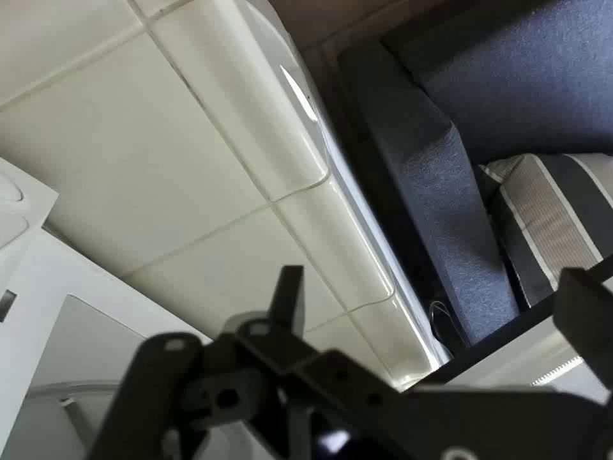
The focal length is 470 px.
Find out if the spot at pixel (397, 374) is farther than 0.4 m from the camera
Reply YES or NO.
YES
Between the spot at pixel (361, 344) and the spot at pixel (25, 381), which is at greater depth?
Comparing how far the spot at pixel (361, 344) and the spot at pixel (25, 381) are from the camera, the farther is the spot at pixel (361, 344).
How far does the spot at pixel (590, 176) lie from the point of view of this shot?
From the viewpoint of this photo, the spot at pixel (590, 176) is 0.857 m away.
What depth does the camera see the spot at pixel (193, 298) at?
From the viewpoint of this photo, the spot at pixel (193, 298) is 0.436 m away.
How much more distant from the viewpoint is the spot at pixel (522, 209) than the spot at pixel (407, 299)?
The depth of the spot at pixel (522, 209) exceeds that of the spot at pixel (407, 299) by 0.371 m.
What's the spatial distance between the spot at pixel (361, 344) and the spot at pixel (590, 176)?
Measured in 3D, the distance from the spot at pixel (361, 344) to the spot at pixel (590, 176) is 0.640 m.
